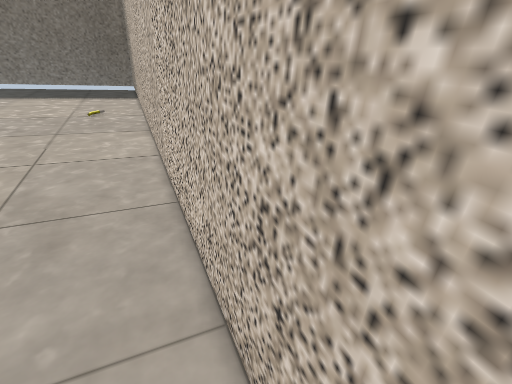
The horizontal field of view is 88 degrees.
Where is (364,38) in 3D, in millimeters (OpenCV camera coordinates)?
(56, -80, 138)

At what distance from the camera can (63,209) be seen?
2.769 feet

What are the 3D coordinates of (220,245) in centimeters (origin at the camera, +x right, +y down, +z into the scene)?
(-6.4, 9.6, 47.7)

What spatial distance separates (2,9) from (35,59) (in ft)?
1.804

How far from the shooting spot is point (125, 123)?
1.902 m

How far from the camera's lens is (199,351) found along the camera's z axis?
463 millimetres

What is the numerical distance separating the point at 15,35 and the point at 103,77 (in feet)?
3.225

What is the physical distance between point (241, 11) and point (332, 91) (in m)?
0.168

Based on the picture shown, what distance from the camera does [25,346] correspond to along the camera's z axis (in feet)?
1.487

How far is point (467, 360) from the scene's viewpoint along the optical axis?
11.3 centimetres

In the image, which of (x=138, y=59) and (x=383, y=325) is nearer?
(x=383, y=325)

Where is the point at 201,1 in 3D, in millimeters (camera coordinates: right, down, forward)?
(-78, -273, 382)

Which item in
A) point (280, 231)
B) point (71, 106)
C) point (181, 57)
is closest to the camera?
point (280, 231)

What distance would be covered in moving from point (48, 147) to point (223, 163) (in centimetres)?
140.7

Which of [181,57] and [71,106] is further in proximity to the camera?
[71,106]

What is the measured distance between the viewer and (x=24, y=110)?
2.095 meters

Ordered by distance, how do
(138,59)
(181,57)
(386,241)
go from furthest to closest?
(138,59), (181,57), (386,241)

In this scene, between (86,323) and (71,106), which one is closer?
(86,323)

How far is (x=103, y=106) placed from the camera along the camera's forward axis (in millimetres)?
2431

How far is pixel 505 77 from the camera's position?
8.9 centimetres

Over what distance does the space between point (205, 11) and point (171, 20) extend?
0.298m

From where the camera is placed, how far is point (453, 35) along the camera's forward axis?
0.332 feet

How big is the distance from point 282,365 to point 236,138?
26.6 centimetres
